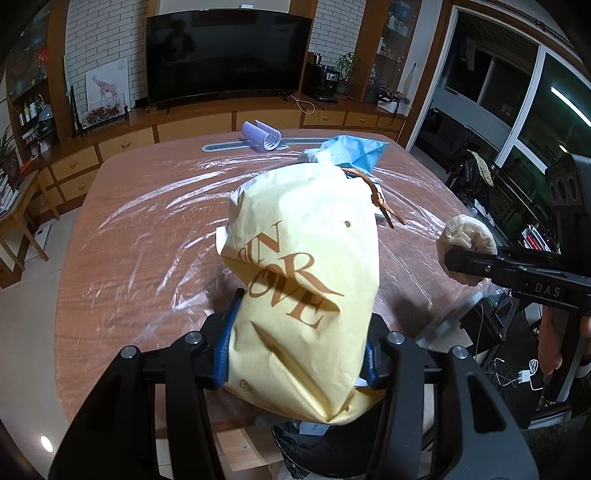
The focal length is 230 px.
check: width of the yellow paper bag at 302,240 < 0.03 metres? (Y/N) N
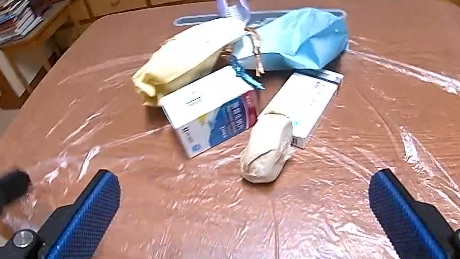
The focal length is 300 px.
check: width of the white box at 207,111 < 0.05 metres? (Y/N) N
